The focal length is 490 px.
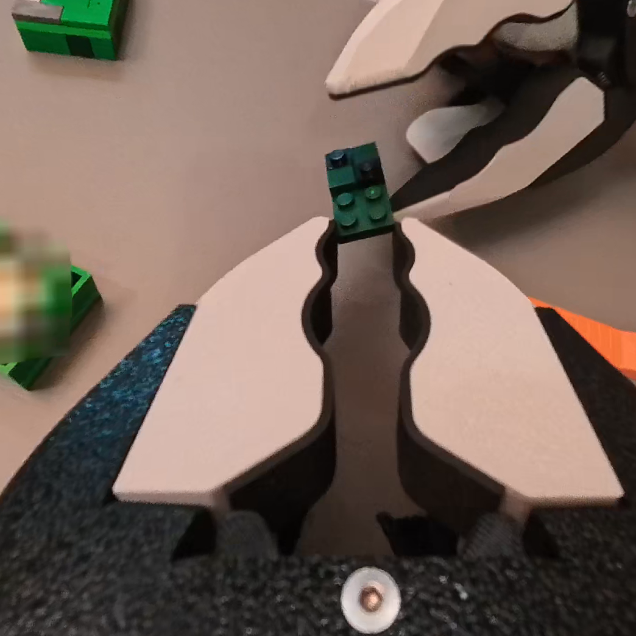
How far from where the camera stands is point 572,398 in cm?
7.5

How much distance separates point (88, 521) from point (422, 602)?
0.134ft

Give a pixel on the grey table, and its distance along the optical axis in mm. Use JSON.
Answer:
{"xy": [192, 148], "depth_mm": 187}

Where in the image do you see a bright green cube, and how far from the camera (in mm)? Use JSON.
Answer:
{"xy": [72, 0], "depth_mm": 184}

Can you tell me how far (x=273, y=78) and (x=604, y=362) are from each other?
0.183 m

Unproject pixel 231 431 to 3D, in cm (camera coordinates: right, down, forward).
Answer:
(-1.2, 1.6, 7.5)

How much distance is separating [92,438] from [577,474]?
6.7 cm

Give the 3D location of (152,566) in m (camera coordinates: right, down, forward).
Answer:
(-0.018, 0.027, 0.062)

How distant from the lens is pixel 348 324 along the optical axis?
16.9 centimetres

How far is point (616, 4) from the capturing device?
0.140m

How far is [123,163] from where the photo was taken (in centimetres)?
18.0

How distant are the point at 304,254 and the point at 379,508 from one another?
0.082m

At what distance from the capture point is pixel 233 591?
0.180 feet

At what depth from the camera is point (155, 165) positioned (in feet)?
0.594

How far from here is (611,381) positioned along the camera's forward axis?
77 mm

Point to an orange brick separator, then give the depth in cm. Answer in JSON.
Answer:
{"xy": [628, 351], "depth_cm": 17.3}

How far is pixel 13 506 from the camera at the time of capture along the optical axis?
0.226 feet
